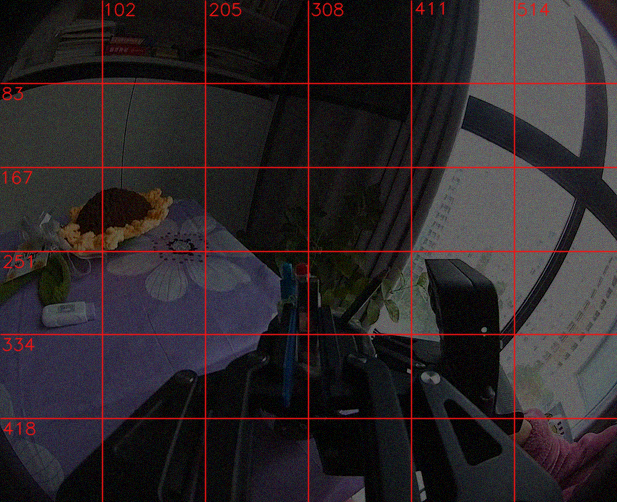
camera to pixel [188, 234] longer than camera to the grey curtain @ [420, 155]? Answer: Nope
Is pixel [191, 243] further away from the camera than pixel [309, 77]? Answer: Nope
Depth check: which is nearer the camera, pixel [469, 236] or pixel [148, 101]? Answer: Pixel [148, 101]
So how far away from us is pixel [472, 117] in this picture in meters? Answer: Approx. 0.592 m
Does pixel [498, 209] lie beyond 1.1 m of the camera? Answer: Nope
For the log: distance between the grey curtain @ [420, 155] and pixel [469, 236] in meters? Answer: Approx. 0.376 m
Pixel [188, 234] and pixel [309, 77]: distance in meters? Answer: Approx. 0.678 m
